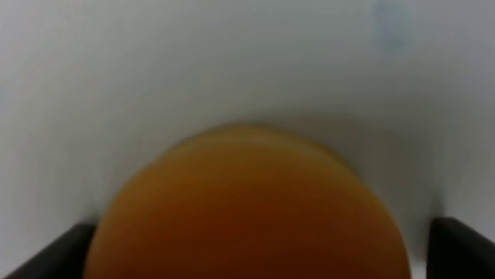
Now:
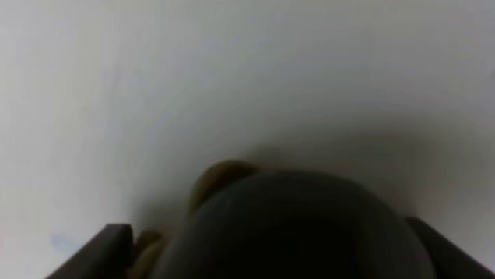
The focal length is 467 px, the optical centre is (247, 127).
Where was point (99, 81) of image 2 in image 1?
out of view
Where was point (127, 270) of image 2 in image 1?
on the gripper
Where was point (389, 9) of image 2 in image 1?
out of view
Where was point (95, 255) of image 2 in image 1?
on the gripper
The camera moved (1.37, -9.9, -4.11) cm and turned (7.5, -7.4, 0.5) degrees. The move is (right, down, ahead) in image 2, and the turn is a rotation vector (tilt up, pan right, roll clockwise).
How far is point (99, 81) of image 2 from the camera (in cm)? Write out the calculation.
In image 1: out of view, so can't triangulate
Depth by eye ≈ 11.3 cm
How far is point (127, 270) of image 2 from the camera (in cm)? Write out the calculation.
In image 1: it moves with the camera, so can't triangulate
Depth by eye ≈ 11.1 cm
